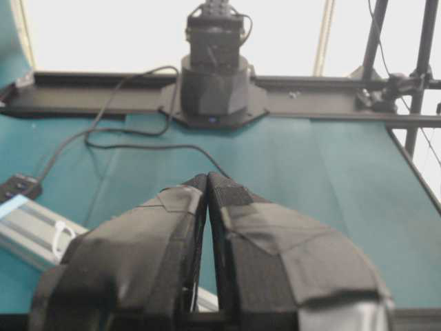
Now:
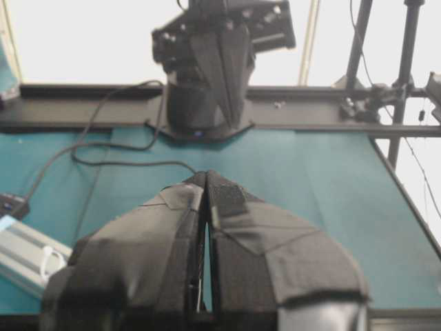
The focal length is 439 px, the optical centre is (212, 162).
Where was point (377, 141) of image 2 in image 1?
[394, 130]
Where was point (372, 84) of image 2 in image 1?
[389, 74]
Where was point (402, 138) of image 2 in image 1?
[418, 129]
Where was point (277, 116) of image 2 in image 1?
[292, 105]
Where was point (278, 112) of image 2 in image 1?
[293, 101]
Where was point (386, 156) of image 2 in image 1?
[403, 146]
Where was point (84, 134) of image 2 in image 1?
[97, 120]
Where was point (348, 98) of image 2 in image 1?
[364, 90]
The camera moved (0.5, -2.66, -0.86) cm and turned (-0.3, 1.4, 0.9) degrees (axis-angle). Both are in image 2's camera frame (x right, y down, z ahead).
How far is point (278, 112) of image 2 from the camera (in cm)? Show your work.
Same point in image 1: (293, 101)
Lens distortion: small
Corrected for the turn = (293, 101) rotated by (0.3, -1.4, -0.9) degrees = (281, 98)
Parallax in y = 98 - 112 = -14 px
Pixels from centre = 98 - 162 = -64 px
Depth = (focal length * move down - pixels from centre * move ahead) / parallax = (439 * (-2.66) - (-64) * (-0.86)) / (-14) = (-1167.74 - 55.04) / (-14) = -1222.78 / (-14) = 87.3 cm
